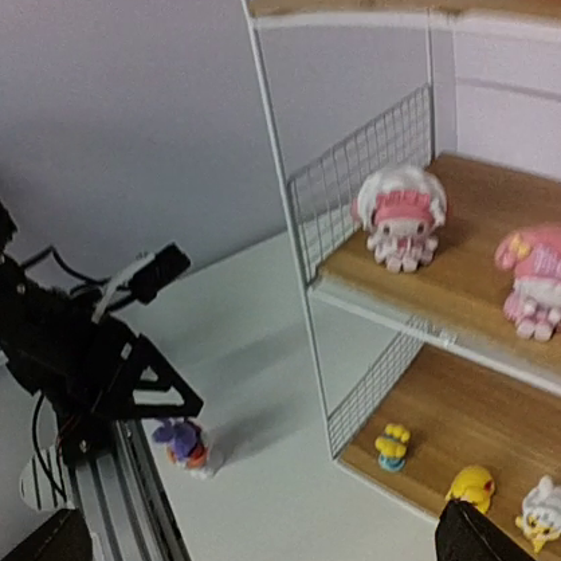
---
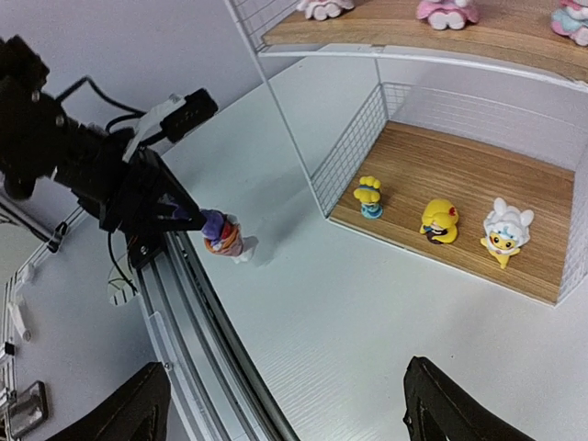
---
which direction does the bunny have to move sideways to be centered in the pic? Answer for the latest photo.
left
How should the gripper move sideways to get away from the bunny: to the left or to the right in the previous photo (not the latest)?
left
